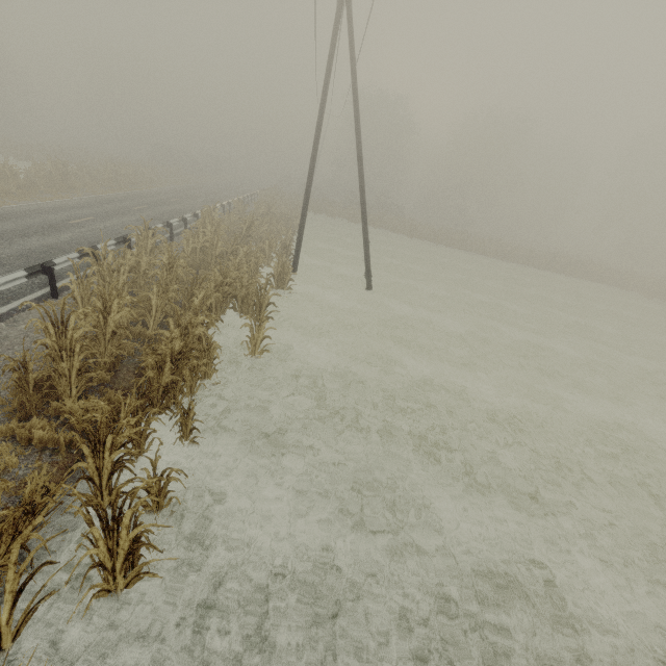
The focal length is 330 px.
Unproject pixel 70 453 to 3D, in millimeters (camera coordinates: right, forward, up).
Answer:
(-4053, 5137, -1854)

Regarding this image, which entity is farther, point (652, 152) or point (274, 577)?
point (652, 152)

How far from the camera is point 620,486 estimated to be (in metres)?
7.73

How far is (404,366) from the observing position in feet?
35.4

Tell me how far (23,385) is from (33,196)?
2033cm

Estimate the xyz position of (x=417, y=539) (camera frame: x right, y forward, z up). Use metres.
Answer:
(1.40, 5.48, -3.40)

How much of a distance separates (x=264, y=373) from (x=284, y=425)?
2.00 metres

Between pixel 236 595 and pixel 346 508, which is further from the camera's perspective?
pixel 346 508

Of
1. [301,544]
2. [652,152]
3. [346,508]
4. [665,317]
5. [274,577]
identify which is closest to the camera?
[274,577]

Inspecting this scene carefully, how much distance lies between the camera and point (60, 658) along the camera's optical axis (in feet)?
11.3

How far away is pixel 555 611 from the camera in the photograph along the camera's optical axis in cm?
492

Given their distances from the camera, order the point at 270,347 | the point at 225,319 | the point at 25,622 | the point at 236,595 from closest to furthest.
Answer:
the point at 25,622 < the point at 236,595 < the point at 270,347 < the point at 225,319

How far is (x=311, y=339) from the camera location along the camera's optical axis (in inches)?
438

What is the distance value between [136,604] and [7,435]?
3172 mm

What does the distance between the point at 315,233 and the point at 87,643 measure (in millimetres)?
30341

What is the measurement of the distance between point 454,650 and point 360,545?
64.3 inches

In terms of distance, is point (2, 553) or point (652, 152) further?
point (652, 152)

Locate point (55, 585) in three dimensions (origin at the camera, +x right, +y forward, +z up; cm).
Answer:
(-328, 394, -299)

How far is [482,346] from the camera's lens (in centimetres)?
1376

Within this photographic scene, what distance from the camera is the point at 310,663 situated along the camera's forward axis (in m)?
3.82

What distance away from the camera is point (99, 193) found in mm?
22906

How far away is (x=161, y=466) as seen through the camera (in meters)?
5.66
